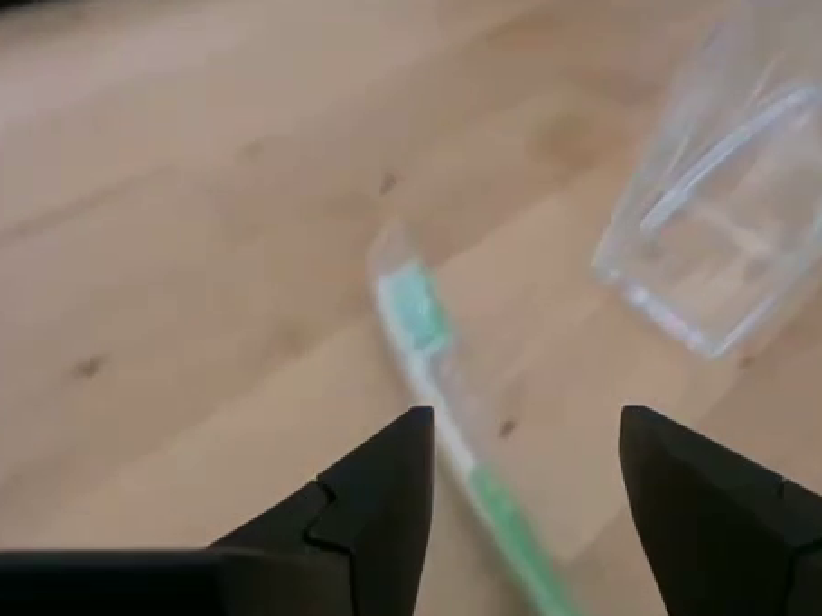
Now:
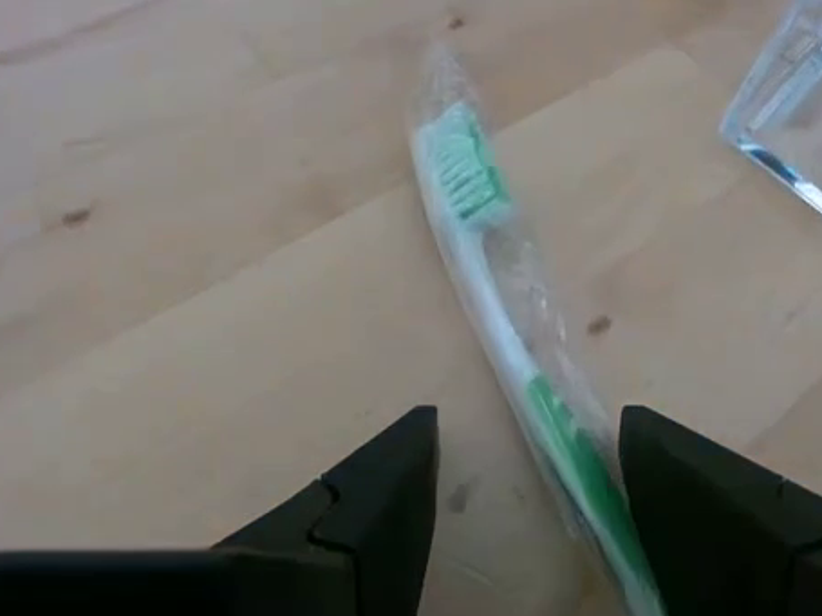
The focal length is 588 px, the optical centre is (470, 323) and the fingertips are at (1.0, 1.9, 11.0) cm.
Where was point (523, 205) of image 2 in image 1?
[456, 335]
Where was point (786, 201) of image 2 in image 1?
[639, 319]
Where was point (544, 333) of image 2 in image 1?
[478, 433]
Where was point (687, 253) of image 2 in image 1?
[570, 365]
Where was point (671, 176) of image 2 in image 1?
[556, 304]
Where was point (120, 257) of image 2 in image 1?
[127, 400]
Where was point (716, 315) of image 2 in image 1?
[592, 412]
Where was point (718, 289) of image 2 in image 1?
[592, 392]
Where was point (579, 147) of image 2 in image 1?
[490, 284]
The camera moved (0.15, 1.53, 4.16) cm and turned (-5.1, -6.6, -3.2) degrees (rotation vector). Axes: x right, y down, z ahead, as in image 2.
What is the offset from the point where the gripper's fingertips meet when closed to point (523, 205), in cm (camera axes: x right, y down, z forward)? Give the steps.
In image 1: (456, 335)
Lens distortion: small
With the camera's turn undone = (456, 335) rotated by (5.1, 6.6, 3.2) degrees = (525, 284)
Parallax in y = 284 - 205 = 79 px
Pixels from centre = 284 - 323 = -39 px
Depth = (focal length * move down - pixels from centre * move ahead) / parallax = (588 * 1.53 - (-39) * 4.16) / 79 = (899.64 - (-162.24)) / 79 = 1061.88 / 79 = 13.4 cm
Right of the camera = (x - centre x) * depth / focal length = (523 - 470) * 13.4 / 588 = 1.2 cm
Down from the camera = (y - centre y) * depth / focal length = (205 - 323) * 13.4 / 588 = -2.7 cm
From the fingertips = (right, down, depth) - fingertips = (1.2, -2.7, 13.4) - (1.0, 1.9, 11.0) = (0.2, -4.6, 2.4) cm
Between the fingers? no
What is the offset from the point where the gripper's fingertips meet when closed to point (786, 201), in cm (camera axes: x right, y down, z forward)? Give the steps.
In image 1: (639, 319)
Lens distortion: small
With the camera's turn undone = (639, 319) rotated by (5.1, 6.6, 3.2) degrees = (717, 277)
Parallax in y = 277 - 201 = 76 px
Pixels from centre = 277 - 323 = -46 px
Depth = (focal length * move down - pixels from centre * move ahead) / parallax = (588 * 1.53 - (-46) * 4.16) / 76 = (899.64 - (-191.36)) / 76 = 1091 / 76 = 14.4 cm
Right of the camera = (x - centre x) * depth / focal length = (786 - 470) * 14.4 / 588 = 7.7 cm
Down from the camera = (y - centre y) * depth / focal length = (201 - 323) * 14.4 / 588 = -3.0 cm
From the fingertips = (right, down, depth) - fingertips = (7.7, -3.0, 14.4) - (1.0, 1.9, 11.0) = (6.7, -4.9, 3.4) cm
Between the fingers? no
